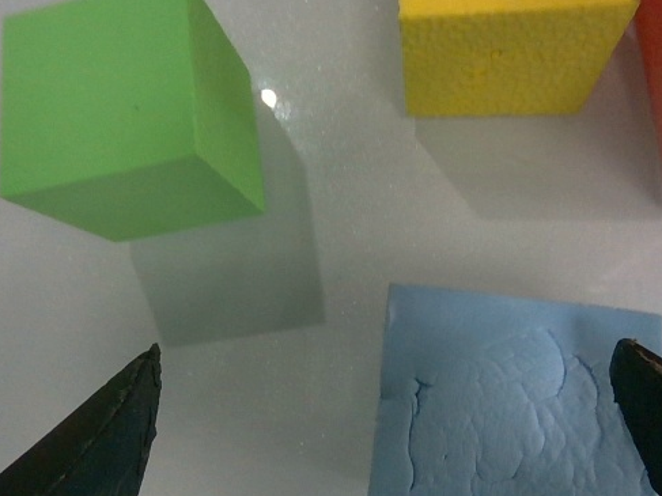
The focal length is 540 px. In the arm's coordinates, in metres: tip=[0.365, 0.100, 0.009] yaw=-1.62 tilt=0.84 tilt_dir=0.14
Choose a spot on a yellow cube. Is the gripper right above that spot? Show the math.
Yellow cube: at (515, 7)
Going straight down, the gripper lands at: (372, 365)
Error right in the image ≈ 0.039 m
Error up in the image ≈ 0.091 m
Image right, in the arm's axes = (cos(yaw), sin(yaw)) = (cos(-1.62), sin(-1.62)) = (-0.049, -0.999)
Image up, in the arm's axes = (-sin(yaw), cos(yaw)) = (0.999, -0.049)
Move = error right × image right + error up × image up = 0.039 × (-0.049, -0.999) + 0.091 × (0.999, -0.049) = (0.089, -0.043) m
Goal = tip + move = (0.365, 0.100) + (0.089, -0.043) = (0.454, 0.057) m
Distance to move = √(0.089² + (-0.043)²) = 0.099 m
Lined up (within 0.02 m)? 0.099 ≥ 0.02, so no
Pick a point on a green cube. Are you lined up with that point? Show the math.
Green cube: at (121, 109)
Going straight down, the gripper lands at: (372, 365)
Error right in the image ≈ -0.071 m
Error up in the image ≈ 0.072 m
Image right, in the arm's axes = (cos(yaw), sin(yaw)) = (cos(-1.62), sin(-1.62)) = (-0.049, -0.999)
Image up, in the arm's axes = (-sin(yaw), cos(yaw)) = (0.999, -0.049)
Move = error right × image right + error up × image up = -0.071 × (-0.049, -0.999) + 0.072 × (0.999, -0.049) = (0.075, 0.067) m
Goal = tip + move = (0.365, 0.100) + (0.075, 0.067) = (0.440, 0.167) m
Distance to move = √(0.075² + 0.067²) = 0.101 m
Lined up (within 0.02 m)? 0.101 ≥ 0.02, so no
